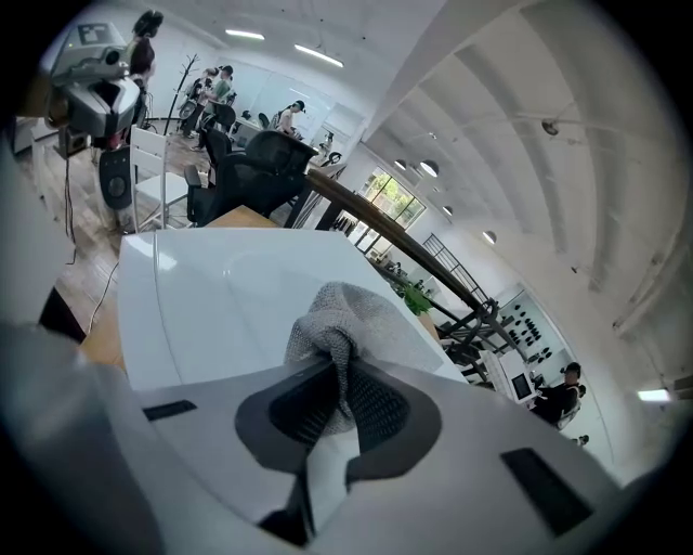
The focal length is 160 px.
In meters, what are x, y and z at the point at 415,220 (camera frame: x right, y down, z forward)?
(3.049, -2.418, 6.671)

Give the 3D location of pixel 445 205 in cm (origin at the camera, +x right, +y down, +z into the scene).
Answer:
(418.8, -294.9, 594.8)

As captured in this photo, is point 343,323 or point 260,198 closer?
point 343,323

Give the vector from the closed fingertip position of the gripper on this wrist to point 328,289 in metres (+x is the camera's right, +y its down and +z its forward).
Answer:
(-0.005, -0.043, 0.011)

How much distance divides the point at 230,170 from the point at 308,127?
4.772 meters

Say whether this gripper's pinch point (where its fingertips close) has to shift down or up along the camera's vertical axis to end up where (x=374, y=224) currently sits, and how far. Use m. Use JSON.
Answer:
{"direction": "up", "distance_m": 0.300}

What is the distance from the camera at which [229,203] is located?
71.6cm

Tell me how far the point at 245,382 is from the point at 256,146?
0.801m

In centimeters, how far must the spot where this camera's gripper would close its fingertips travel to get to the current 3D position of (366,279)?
15.5

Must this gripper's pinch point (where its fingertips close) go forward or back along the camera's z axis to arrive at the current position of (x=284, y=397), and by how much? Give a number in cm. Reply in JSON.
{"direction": "back", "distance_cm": 4.7}

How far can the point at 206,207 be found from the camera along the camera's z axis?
0.796 meters

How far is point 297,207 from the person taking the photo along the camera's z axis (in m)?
0.726

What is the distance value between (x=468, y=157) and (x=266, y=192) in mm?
5393

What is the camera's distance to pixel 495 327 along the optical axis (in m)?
1.073

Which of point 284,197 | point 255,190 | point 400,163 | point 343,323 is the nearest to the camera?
point 343,323

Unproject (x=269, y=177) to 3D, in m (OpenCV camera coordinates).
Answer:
(-0.354, -0.455, 0.651)

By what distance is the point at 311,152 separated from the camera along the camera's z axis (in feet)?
2.181

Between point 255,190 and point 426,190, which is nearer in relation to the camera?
point 255,190

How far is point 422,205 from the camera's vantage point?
6.267 metres

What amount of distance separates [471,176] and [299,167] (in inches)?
229.51

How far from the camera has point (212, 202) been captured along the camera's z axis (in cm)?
68.1

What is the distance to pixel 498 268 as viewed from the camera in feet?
14.065

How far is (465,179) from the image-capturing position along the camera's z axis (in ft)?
13.876

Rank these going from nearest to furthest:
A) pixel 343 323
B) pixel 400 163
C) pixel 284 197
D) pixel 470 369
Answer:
pixel 343 323, pixel 284 197, pixel 470 369, pixel 400 163

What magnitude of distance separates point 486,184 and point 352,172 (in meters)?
4.692

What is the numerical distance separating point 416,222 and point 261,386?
7.770m

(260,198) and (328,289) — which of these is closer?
(328,289)
